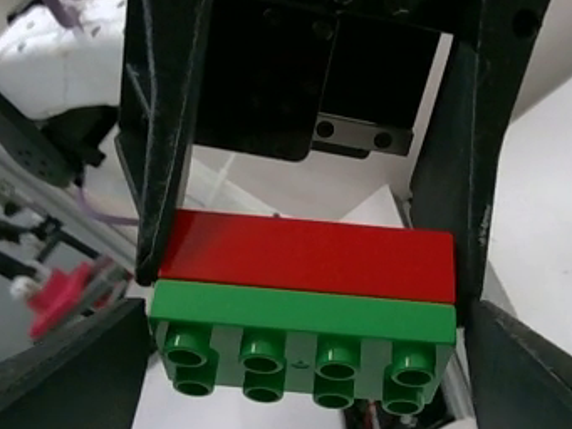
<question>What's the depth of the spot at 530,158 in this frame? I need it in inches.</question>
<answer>~27.2 inches</answer>
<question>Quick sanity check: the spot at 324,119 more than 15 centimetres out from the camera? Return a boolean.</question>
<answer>true</answer>
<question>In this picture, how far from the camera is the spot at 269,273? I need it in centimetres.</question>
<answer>~13.9 centimetres</answer>
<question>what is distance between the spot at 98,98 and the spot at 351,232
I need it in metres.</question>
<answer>~0.322 metres</answer>
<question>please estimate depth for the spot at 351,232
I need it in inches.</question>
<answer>~5.7 inches</answer>
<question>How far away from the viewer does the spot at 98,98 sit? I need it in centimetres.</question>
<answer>~42.8 centimetres</answer>
